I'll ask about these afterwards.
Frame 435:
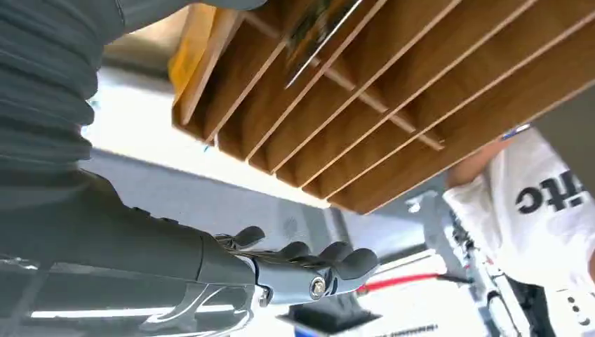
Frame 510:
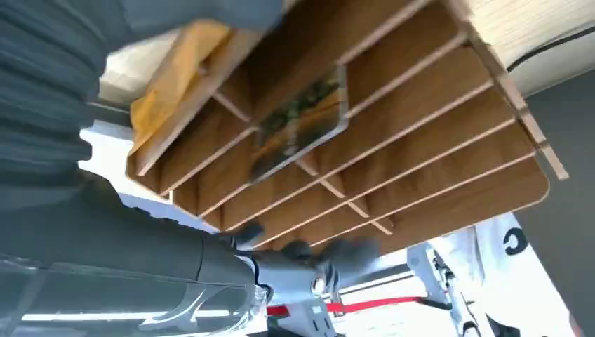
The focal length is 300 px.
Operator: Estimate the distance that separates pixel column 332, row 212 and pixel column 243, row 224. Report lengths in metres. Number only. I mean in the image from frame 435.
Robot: 1.24
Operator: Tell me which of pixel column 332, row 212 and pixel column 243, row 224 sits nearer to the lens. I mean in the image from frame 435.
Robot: pixel column 332, row 212
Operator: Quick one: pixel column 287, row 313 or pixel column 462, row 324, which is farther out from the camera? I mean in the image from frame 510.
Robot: pixel column 462, row 324
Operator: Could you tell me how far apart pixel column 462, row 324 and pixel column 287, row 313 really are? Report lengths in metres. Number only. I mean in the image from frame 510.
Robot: 1.04
